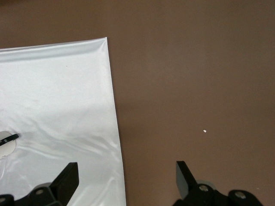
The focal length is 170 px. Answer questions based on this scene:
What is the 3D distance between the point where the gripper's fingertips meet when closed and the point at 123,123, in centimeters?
42.5

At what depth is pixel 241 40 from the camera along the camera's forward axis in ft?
1.811

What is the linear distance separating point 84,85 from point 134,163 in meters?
0.331

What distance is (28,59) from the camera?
563 millimetres

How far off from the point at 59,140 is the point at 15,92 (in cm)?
22.7

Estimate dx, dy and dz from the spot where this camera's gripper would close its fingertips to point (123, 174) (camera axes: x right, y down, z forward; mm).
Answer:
(-42, 200, 441)

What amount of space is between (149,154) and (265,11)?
0.617 m

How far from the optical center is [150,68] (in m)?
0.566

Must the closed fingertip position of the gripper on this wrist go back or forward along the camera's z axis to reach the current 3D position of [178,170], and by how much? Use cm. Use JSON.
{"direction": "back", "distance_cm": 2.5}

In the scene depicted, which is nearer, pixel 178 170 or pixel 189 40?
pixel 178 170

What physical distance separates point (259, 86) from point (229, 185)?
373 millimetres

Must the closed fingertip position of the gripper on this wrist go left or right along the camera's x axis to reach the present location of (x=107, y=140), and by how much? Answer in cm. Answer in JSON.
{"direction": "left", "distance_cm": 10.0}

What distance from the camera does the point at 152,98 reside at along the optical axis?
57.6 centimetres

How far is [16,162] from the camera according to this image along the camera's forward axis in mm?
603

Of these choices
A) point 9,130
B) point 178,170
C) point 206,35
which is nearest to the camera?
point 178,170

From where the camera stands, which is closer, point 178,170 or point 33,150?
point 178,170

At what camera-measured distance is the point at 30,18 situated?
21.76 inches

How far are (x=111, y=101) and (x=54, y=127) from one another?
0.226 meters

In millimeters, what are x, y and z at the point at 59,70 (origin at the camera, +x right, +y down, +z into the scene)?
(-269, -112, 567)

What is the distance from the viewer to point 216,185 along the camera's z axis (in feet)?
1.991

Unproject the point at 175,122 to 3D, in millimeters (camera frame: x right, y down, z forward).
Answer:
(129, 65, 584)

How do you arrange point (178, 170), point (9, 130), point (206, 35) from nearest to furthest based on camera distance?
point (178, 170)
point (206, 35)
point (9, 130)

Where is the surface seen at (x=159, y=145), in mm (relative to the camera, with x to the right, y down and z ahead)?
(76, 147, 593)

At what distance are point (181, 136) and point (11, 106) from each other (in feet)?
2.013

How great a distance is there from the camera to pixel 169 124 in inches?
23.04

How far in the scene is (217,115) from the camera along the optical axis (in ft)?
1.902
